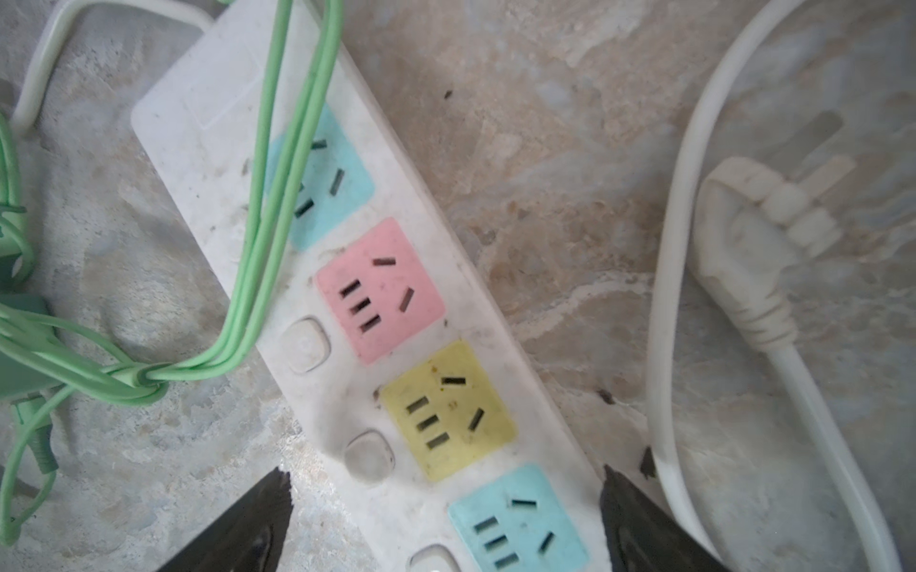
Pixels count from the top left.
The range from the camera to the white plug at (765, 227) is 88 mm.
The power strip at (463, 473) lies roughly 13 mm from the fingertips.
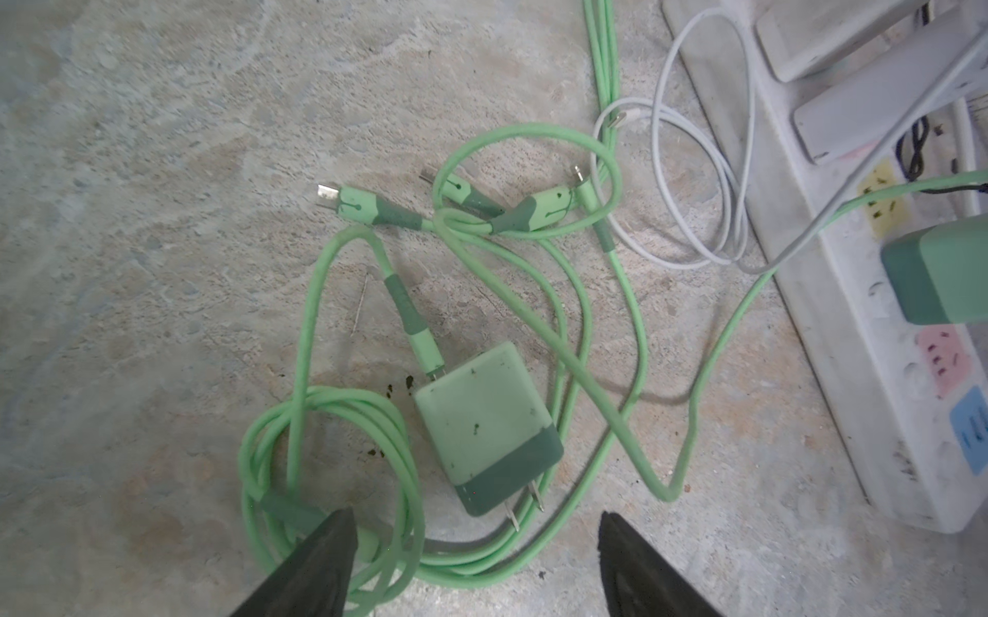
The range from the camera to the white power strip at (883, 427) is 176 mm.
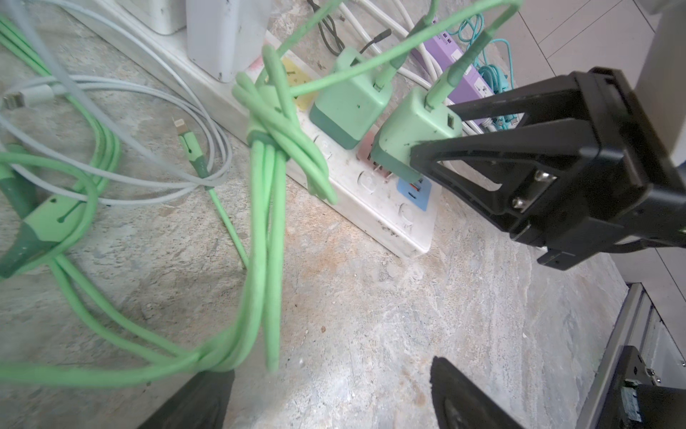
The range from the camera to the white power strip at (372, 204) is 183 mm.
